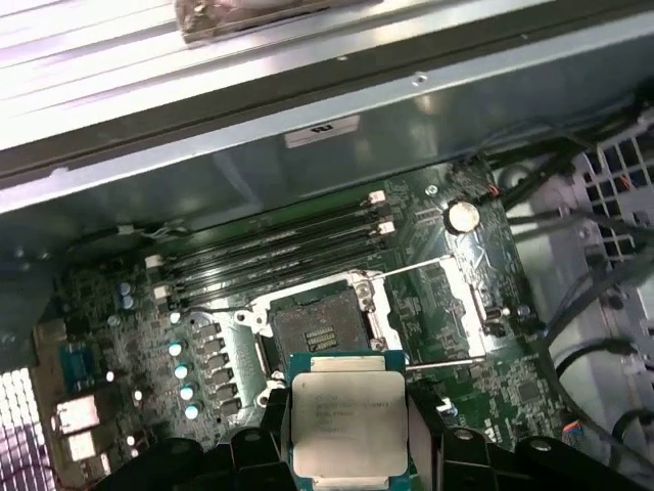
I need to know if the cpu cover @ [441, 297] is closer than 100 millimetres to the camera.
No
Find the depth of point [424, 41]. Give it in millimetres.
126 millimetres
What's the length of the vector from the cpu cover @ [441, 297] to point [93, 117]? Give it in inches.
11.1 inches
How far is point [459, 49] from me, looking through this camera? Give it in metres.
0.127 metres
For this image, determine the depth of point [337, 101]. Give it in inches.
5.0 inches
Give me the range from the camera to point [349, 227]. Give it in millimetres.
271 millimetres
